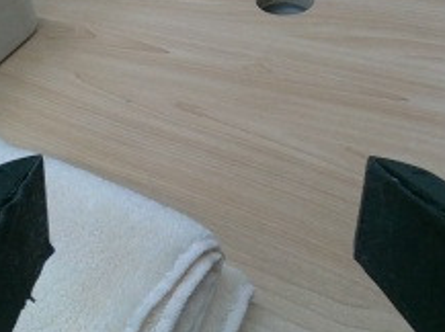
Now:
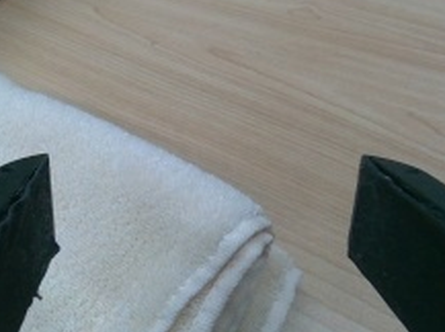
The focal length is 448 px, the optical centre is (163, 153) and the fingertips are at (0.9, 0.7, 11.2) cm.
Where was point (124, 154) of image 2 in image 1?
[97, 196]
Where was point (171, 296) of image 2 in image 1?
[137, 307]
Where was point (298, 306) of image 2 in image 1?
[253, 318]
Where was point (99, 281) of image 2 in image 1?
[79, 301]
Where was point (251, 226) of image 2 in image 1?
[200, 246]
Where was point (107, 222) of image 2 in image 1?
[85, 252]
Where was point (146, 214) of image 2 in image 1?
[116, 242]
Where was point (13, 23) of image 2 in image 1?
[5, 91]
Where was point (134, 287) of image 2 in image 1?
[108, 303]
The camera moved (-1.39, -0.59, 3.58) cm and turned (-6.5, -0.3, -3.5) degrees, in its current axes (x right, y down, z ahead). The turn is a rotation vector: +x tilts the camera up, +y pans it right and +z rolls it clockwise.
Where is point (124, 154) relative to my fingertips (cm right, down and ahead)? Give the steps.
Match in image 1: (97, 196)
Lens distortion: small
Without the rotation = (97, 196) rotated by (6.5, 0.3, 3.5) degrees = (99, 141)
Parallax in x = 99 − 124 = -25 px
Pixels from centre = 99 − 163 = -64 px
Depth = (focal length × move right − pixels from centre × move ahead) / parallax = (448 × (-1.39) − (-64) × 3.58) / (-25) = (-622.72 − (-229.12)) / (-25) = -393.6 / (-25) = 15.7 cm
Right of the camera = (x − centre x) × depth / focal length = (124 − 163) × 15.7 / 448 = -1.4 cm
Down from the camera = (y − centre y) × depth / focal length = (154 − 153) × 15.7 / 448 = 0.0 cm
From the fingertips = (right, down, depth) − fingertips = (-1.4, 0.0, 15.7) − (0.9, 0.7, 11.2) = (-2.3, -0.7, 4.5) cm
If I closed now, would that point be between the fingertips? no
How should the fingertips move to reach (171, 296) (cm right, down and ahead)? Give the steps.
Match in image 1: (137, 307)
Lens distortion: small
Without the rotation = (137, 307) rotated by (6.5, 0.3, 3.5) degrees = (133, 250)
Parallax in y = 250 − 296 = -46 px
Pixels from centre = 250 − 153 = 97 px
Depth = (focal length × move down − pixels from centre × move ahead) / parallax = (448 × (-0.59) − 97 × 3.58) / (-46) = (-264.32 − 347.26) / (-46) = -611.58 / (-46) = 13.3 cm
Right of the camera = (x − centre x) × depth / focal length = (171 − 163) × 13.3 / 448 = 0.2 cm
Down from the camera = (y − centre y) × depth / focal length = (296 − 153) × 13.3 / 448 = 4.2 cm
From the fingertips = (right, down, depth) − fingertips = (0.2, 4.2, 13.3) − (0.9, 0.7, 11.2) = (-0.7, 3.5, 2.1) cm
If I closed now, would that point be between the fingertips? no
